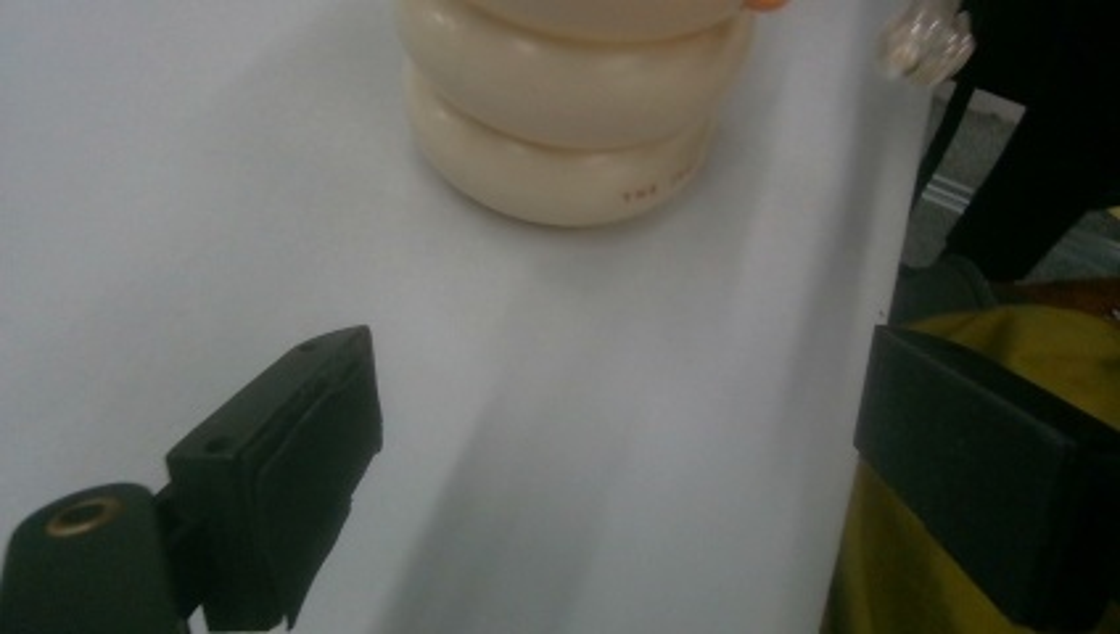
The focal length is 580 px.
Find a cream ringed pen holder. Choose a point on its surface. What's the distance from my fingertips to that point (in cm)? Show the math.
Where the fingertips would meet: pixel (609, 355), depth ~ 11.4 cm
Cream ringed pen holder: pixel (566, 99), depth ~ 13.8 cm
Ahead = object depth - fingertip depth = 13.8 - 11.4 = 2.4 cm
Right of the fingertips ~ -0.8 cm
Down from the fingertips ~ -6.0 cm
Total distance = sqrt(ahead**2 + right**2 + down**2) = sqrt(2.4**2 + (-0.8)**2 + (-6.0)**2) = 6.5 cm
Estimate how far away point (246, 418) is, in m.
0.066
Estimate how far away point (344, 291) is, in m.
0.166
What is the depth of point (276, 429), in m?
0.066
